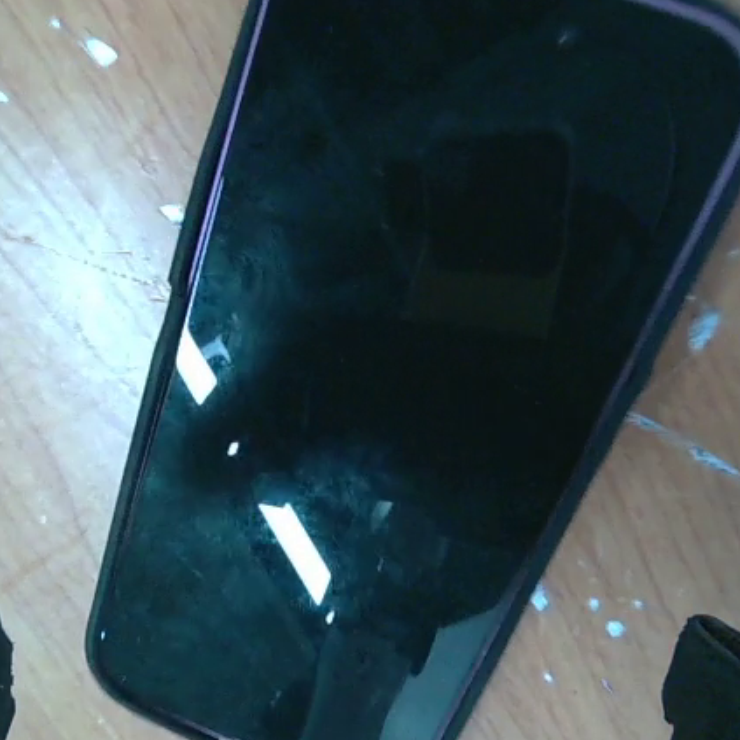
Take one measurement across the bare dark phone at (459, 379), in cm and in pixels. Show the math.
Actual size: about 7.7 cm
Endpoints: (174, 291), (617, 428)
Size in the image = sqrt((617 - 174)^2 + (428 - 291)^2) = 464 px
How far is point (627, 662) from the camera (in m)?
0.131
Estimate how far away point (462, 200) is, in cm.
10.4
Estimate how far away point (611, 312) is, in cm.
10.5
